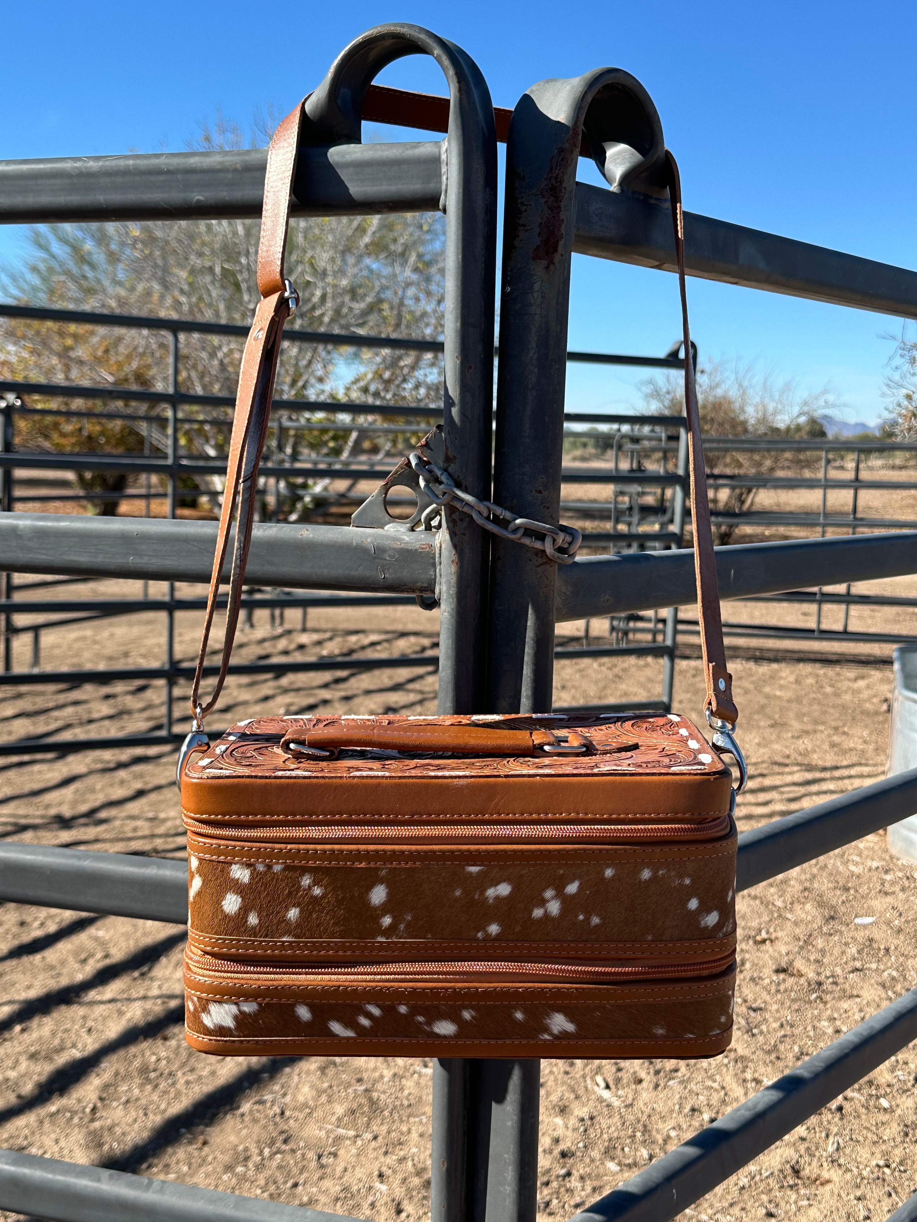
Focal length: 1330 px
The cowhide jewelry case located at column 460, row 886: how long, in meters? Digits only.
0.306
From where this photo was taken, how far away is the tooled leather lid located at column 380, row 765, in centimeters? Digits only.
74.7
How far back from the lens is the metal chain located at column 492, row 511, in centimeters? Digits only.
79.4
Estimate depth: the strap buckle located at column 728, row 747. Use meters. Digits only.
0.809
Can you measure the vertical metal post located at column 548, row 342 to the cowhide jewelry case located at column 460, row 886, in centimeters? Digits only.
32.7
